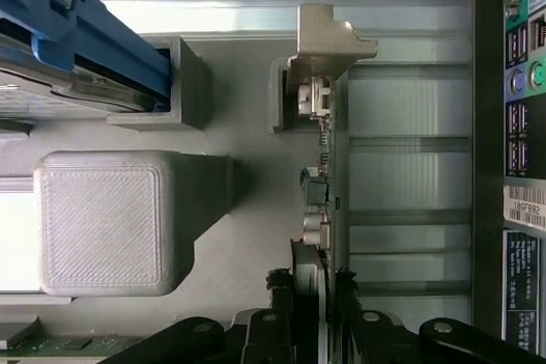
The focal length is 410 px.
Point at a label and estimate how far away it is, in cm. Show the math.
Pixel: (528, 207)
Endpoints: (525, 225), (531, 187)
Apparent size = sqrt((531 - 525)^2 + (225 - 187)^2) = 38 px
Real size: about 1.8 cm
Distance = focal length * real size / apparent size = 410 * 1.8 / 38 = 19.4 cm
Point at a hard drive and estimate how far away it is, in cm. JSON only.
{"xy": [20, 85], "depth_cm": 11.1}
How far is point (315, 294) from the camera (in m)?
0.138
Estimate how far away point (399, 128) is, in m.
0.222
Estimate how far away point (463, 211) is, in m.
0.222
